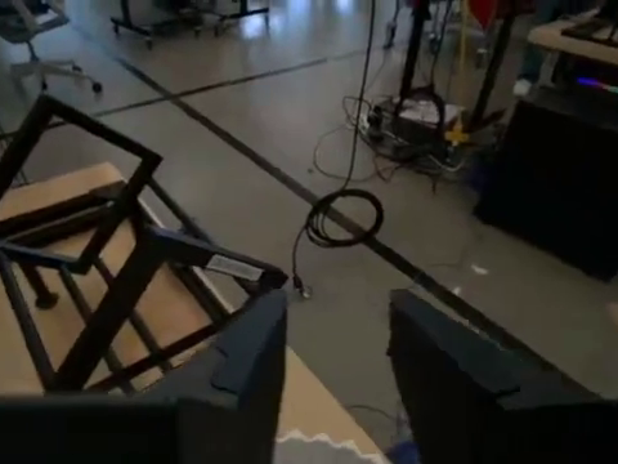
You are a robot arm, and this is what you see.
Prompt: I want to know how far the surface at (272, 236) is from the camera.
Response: approximately 6.0 ft

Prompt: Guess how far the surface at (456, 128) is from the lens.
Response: approximately 7.5 ft

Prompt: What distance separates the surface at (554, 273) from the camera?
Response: approximately 5.8 ft

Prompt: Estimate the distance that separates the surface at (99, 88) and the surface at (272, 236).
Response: approximately 6.3 ft

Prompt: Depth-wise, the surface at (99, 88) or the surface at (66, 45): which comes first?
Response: the surface at (99, 88)

